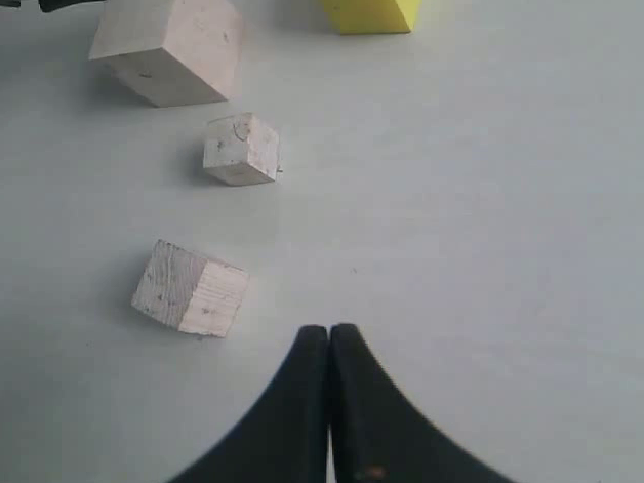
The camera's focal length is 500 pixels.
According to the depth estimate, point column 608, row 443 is 9.8 in from the camera.
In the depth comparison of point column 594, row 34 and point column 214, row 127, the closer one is point column 594, row 34.
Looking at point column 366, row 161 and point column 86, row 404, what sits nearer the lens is point column 366, row 161.
